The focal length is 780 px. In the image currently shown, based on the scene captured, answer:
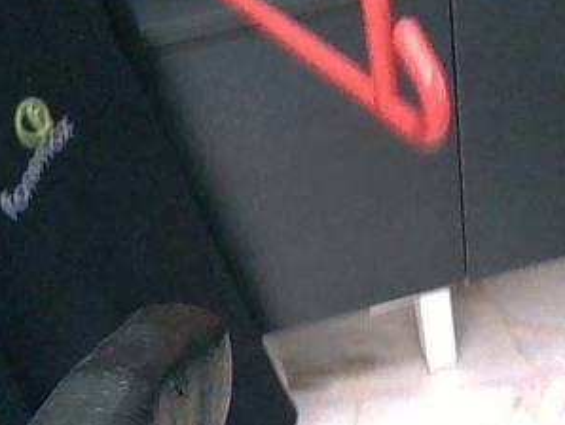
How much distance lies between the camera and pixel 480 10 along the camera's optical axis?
60.6 cm

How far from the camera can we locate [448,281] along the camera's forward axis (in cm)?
77.2

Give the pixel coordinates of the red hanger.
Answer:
[378,18]

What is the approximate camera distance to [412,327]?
1.030 m

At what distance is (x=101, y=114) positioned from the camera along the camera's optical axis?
1.743 ft

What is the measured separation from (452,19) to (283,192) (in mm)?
199

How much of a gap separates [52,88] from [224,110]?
0.480ft

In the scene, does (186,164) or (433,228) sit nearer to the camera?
(186,164)

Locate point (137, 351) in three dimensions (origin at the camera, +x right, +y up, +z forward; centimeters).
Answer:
(-1.5, -1.5, 8.2)

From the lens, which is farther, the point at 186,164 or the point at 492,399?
the point at 492,399

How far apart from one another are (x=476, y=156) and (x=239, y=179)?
215mm

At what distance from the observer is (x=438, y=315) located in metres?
0.894

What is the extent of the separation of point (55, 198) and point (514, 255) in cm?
46.1

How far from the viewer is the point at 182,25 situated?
1.877 ft

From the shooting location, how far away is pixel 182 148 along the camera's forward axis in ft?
2.039

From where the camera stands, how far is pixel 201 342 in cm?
9.0

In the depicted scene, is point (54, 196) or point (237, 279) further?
point (237, 279)

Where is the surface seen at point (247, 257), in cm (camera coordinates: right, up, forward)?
(-3.0, -4.2, 70.8)
